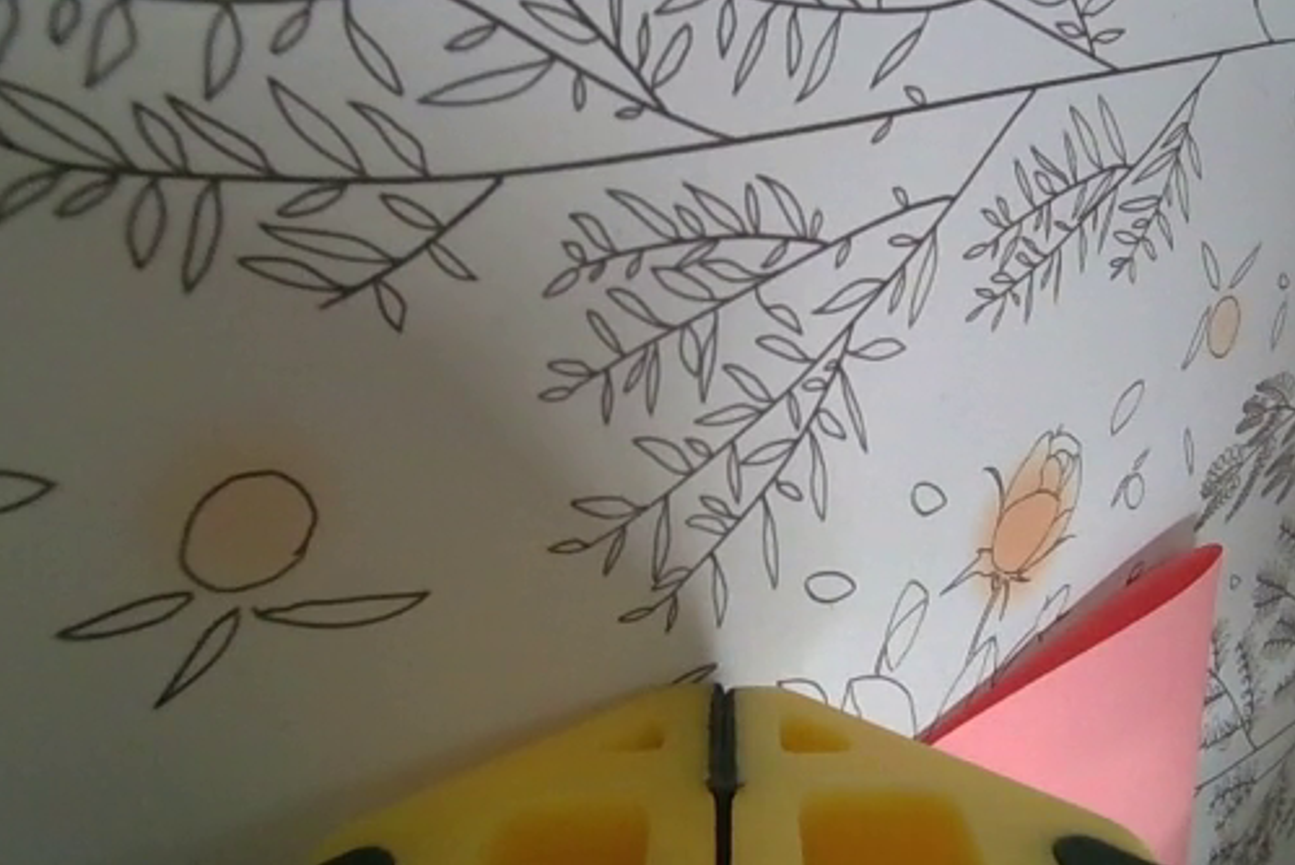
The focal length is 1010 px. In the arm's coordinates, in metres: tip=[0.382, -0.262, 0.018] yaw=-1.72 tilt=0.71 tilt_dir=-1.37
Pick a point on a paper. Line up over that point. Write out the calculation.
Paper: pixel (1104, 705)
Where the gripper would land: (707, 723)
Gap right in the picture ≈ 0.070 m
Gap up in the picture ≈ -0.026 m
Picture right, in the arm's axes = (cos(yaw), sin(yaw)) = (cos(-1.72), sin(-1.72)) = (-0.149, -0.989)
Picture up, in the arm's axes = (-sin(yaw), cos(yaw)) = (0.989, -0.149)
Move = gap right * picture right + gap up * picture up = 0.070 * (-0.149, -0.989) + (-0.026) * (0.989, -0.149) = (-0.036, -0.065) m
Goal = tip + move = (0.382, -0.262) + (-0.036, -0.065) = (0.346, -0.327) m
Distance to move = sqrt((-0.036)^2 + (-0.065)^2) = 0.074 m
Lined up before the move (within 0.02 m)? 0.074 >= 0.02, so no
